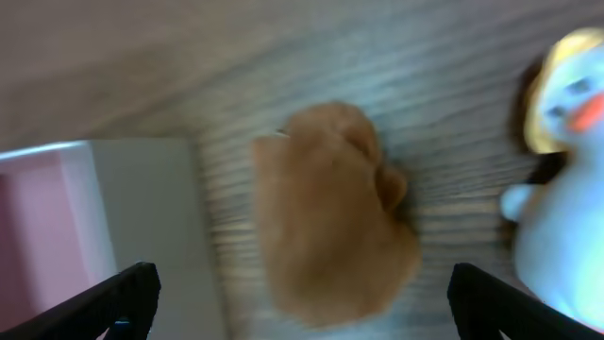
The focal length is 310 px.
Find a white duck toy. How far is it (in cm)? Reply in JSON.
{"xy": [566, 179], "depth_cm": 13.1}
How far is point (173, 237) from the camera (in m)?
0.188
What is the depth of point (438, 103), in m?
0.180
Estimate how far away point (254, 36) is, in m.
0.202
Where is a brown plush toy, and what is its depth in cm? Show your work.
Position in the image: (330, 222)
Endpoints: (310, 107), (355, 320)
Size in pixels = √((355 − 310)² + (320 − 107)²) = 218 px
True size ≈ 9.6 cm
Depth = focal length × true size / size in pixels = 310 × 9.6 / 218 = 13.7 cm
